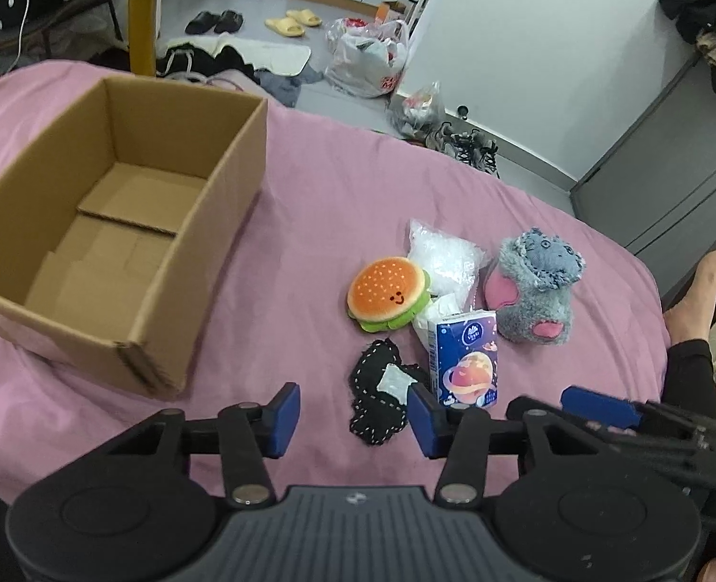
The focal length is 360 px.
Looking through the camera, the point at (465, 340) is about 22.6 centimetres away.
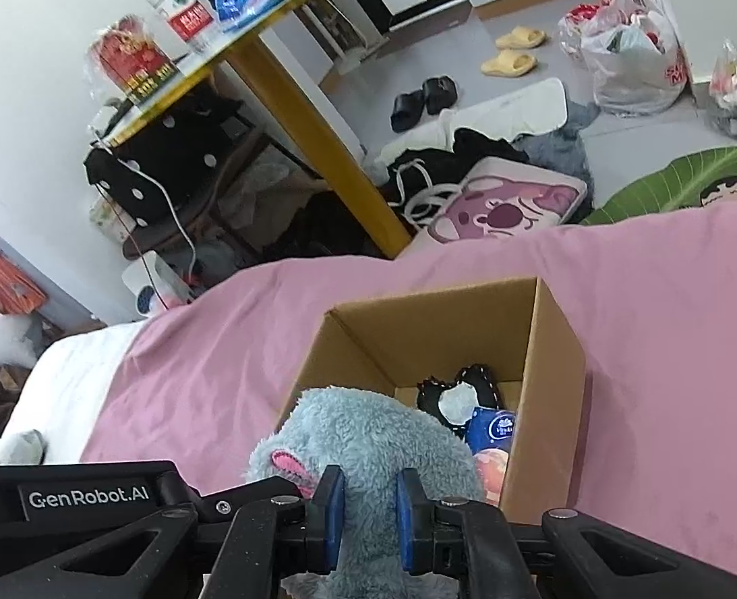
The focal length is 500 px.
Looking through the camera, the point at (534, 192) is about 101.7 centimetres away.
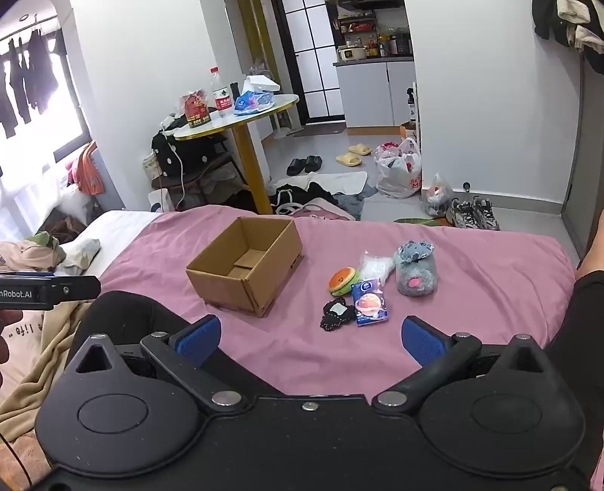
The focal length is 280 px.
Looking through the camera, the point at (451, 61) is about 98.5 centimetres away.
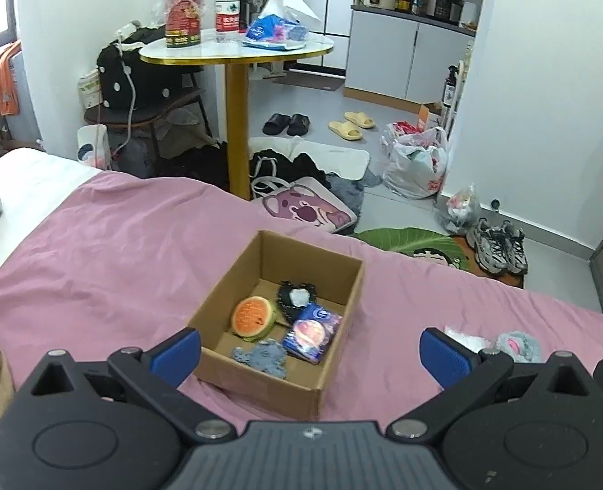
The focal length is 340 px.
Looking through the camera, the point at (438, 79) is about 207.7 centimetres away.
